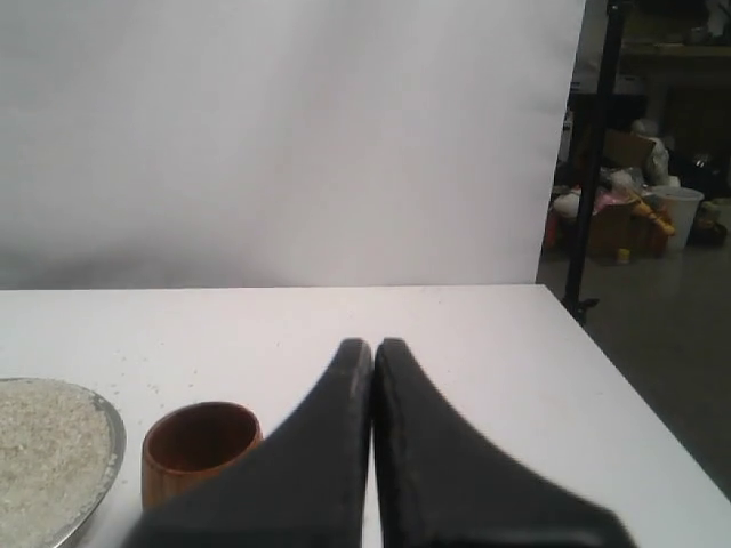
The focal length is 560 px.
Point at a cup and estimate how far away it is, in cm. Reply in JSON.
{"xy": [193, 450], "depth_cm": 36.6}
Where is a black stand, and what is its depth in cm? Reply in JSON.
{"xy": [595, 159], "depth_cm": 73.9}
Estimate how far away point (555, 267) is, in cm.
268.2
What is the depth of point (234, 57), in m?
0.650
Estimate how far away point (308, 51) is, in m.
0.647
